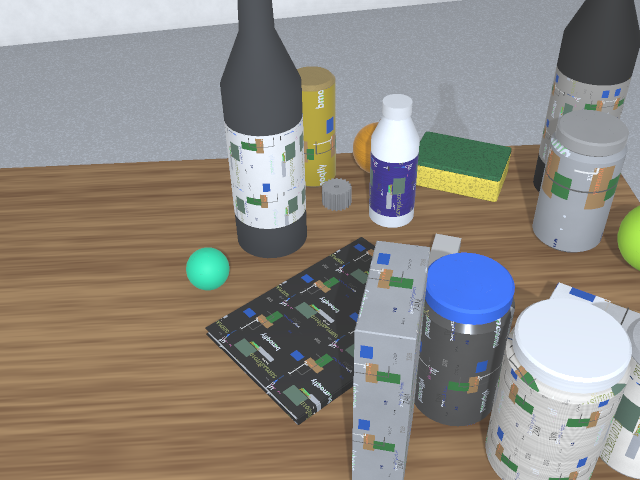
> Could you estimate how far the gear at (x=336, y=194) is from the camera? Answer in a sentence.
The gear at (x=336, y=194) has a depth from the camera of 82.6cm.
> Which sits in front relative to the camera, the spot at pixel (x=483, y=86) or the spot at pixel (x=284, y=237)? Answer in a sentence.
For the spot at pixel (x=483, y=86) versus the spot at pixel (x=284, y=237), closer to the camera is the spot at pixel (x=284, y=237).
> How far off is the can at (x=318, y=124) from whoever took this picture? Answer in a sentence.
The can at (x=318, y=124) appears at a camera distance of 81.6cm.
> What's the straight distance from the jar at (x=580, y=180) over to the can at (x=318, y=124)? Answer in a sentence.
The Euclidean distance from the jar at (x=580, y=180) to the can at (x=318, y=124) measures 28.2cm.
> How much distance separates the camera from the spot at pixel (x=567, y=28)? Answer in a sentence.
The spot at pixel (x=567, y=28) is at a depth of 75.2cm.
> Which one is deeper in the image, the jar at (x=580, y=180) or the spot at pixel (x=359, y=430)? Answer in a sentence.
Of the spot at pixel (x=359, y=430) and the jar at (x=580, y=180), the camera is farther from the jar at (x=580, y=180).
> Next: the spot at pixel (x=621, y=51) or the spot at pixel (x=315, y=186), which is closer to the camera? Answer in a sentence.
When the spot at pixel (x=621, y=51) and the spot at pixel (x=315, y=186) are compared by distance to the camera, the closer is the spot at pixel (x=621, y=51).
